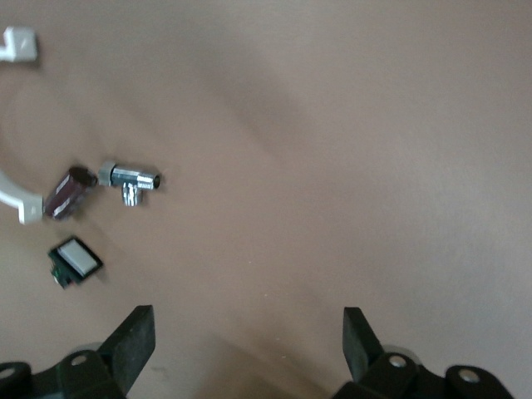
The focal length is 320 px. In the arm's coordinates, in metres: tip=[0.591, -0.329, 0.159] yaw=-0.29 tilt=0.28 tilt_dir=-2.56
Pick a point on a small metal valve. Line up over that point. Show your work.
Small metal valve: at (134, 179)
Where the gripper would land: (288, 216)
Offset right in the image ≈ -0.151 m
Offset up in the image ≈ 0.038 m
Image right, in the arm's axes = (cos(yaw), sin(yaw)) = (cos(-0.29), sin(-0.29)) = (0.958, -0.286)
Image up, in the arm's axes = (-sin(yaw), cos(yaw)) = (0.286, 0.958)
Move = offset right × image right + offset up × image up = -0.151 × (0.958, -0.286) + 0.038 × (0.286, 0.958) = (-0.134, 0.080) m
Goal = tip + move = (0.591, -0.329) + (-0.134, 0.080) = (0.457, -0.249) m
Length of the move = √((-0.134)² + 0.080²) = 0.156 m
Already lined up (within 0.02 m)? 0.156 ≥ 0.02, so no
